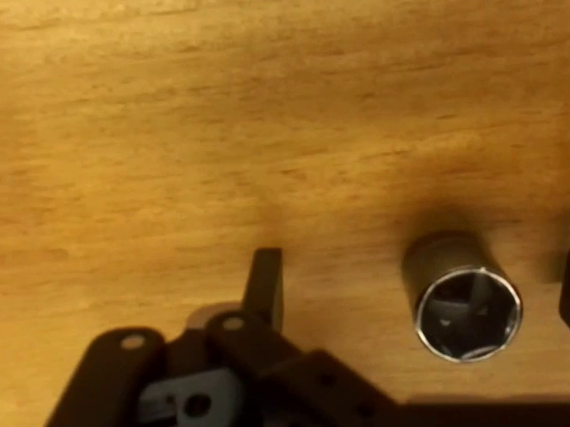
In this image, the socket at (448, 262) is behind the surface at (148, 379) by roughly 1.6 inches.
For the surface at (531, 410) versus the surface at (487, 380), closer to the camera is the surface at (531, 410).
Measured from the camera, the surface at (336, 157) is 6.3 inches away.
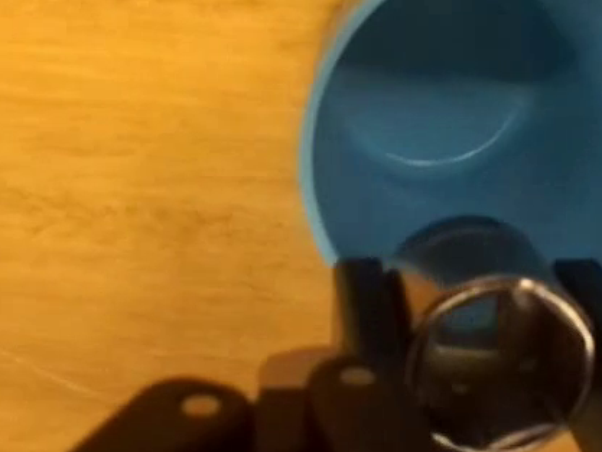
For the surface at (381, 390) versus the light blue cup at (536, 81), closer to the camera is the surface at (381, 390).
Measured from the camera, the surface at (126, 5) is 10.2 inches away.
